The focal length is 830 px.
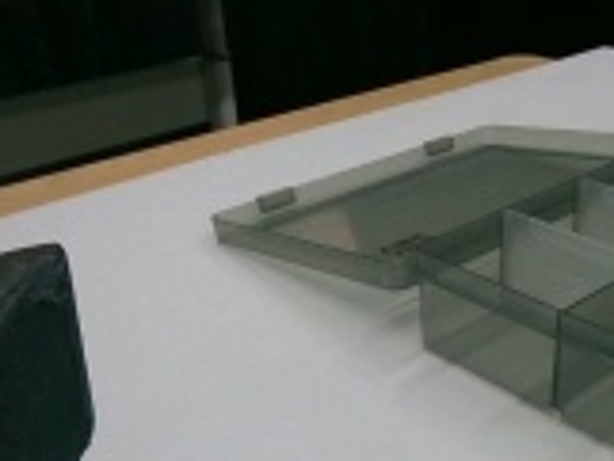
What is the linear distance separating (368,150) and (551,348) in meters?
0.28

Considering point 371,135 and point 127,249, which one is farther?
point 371,135

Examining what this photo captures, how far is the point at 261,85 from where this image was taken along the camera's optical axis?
2.62m

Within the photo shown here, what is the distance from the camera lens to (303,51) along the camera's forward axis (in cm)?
265.4

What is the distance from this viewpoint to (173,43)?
223.3 cm

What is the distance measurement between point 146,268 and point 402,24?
2.57 metres

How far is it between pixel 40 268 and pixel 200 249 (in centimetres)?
32.9

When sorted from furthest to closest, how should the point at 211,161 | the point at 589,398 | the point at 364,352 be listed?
1. the point at 211,161
2. the point at 364,352
3. the point at 589,398

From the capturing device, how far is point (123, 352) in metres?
0.32

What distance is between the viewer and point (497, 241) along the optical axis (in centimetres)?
32.0

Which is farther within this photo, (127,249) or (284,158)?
(284,158)

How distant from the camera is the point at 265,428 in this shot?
27.0 cm

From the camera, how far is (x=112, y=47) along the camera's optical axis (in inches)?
84.85

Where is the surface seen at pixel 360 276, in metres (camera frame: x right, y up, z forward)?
(0.021, -0.018, 0.318)

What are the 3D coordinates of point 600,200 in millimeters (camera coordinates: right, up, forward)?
(122, 13, 334)

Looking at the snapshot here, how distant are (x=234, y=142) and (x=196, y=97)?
1.52 m

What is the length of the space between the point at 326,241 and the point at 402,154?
0.357ft

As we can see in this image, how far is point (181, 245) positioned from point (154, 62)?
188.9 cm

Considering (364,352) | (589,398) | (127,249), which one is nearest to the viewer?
(589,398)

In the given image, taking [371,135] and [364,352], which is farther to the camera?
[371,135]

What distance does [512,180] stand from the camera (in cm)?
44.6

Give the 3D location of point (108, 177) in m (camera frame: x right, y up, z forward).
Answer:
(-0.123, 0.032, 0.557)

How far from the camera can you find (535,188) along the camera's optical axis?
43.3 cm
